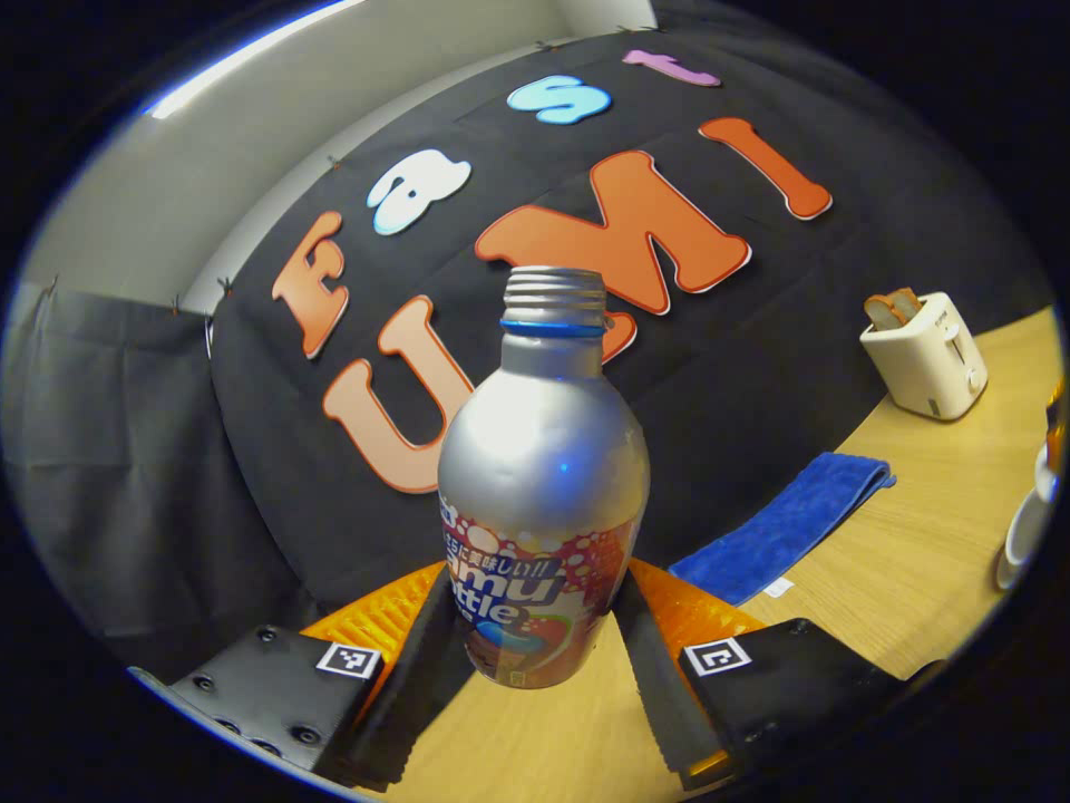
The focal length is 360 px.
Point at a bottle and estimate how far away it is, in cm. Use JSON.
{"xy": [543, 470], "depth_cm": 8.0}
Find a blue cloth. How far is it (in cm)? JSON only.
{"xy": [750, 555], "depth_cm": 33.2}
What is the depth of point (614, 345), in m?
0.482
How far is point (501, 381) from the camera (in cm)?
9.2
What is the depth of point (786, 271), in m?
0.416
